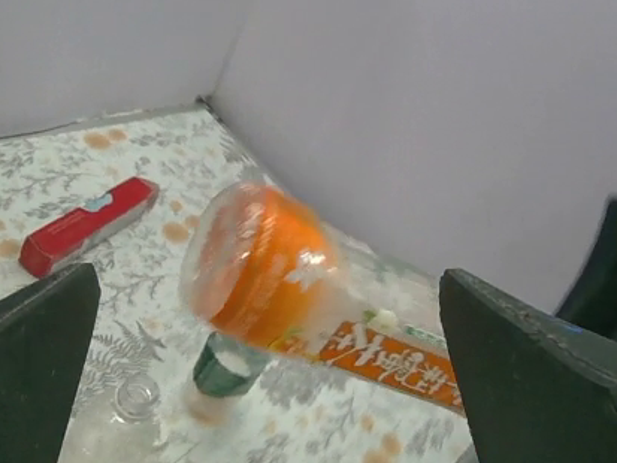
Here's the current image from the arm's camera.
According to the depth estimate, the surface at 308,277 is 218mm from the camera.
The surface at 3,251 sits 670mm from the camera.
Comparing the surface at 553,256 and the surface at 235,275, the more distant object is the surface at 553,256.
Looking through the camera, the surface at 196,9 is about 919mm away.
